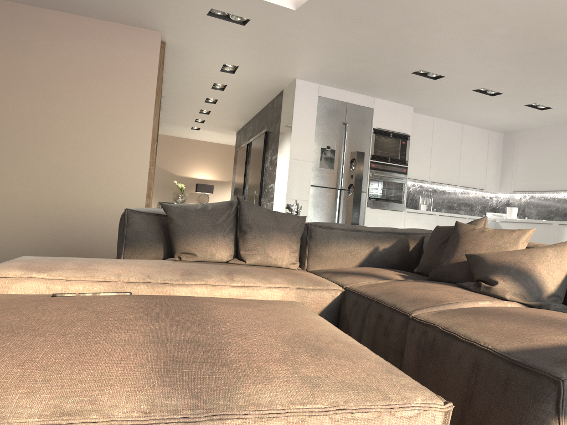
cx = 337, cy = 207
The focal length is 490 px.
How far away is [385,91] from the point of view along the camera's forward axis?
6.45 m

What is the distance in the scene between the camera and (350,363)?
101 centimetres

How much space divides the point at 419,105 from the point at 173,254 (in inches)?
202

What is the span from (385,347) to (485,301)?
0.43 m

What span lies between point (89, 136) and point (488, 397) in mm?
4636

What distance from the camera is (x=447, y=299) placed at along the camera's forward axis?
6.29ft

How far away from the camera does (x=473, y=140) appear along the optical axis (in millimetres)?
8113

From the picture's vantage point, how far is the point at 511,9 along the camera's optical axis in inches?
152

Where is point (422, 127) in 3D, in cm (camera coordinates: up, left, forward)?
(125, -133, 757)

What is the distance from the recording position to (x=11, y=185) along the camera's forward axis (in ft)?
14.9

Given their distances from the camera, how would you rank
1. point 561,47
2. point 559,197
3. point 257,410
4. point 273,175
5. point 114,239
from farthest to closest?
point 559,197, point 273,175, point 114,239, point 561,47, point 257,410

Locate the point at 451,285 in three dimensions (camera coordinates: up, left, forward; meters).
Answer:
(-0.35, -0.52, 2.20)

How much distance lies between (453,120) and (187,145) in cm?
702

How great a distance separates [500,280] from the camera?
201 centimetres

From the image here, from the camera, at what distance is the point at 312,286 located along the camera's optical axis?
232 cm

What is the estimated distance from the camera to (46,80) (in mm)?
4633

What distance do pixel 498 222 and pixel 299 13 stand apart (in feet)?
16.8

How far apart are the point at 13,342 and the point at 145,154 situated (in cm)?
434

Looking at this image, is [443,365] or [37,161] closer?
[443,365]

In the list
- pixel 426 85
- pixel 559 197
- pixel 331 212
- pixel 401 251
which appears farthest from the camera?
pixel 559 197

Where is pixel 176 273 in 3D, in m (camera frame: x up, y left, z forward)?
(-0.30, 0.73, 2.20)

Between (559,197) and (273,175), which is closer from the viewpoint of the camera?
(273,175)

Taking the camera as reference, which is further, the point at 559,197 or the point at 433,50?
the point at 559,197
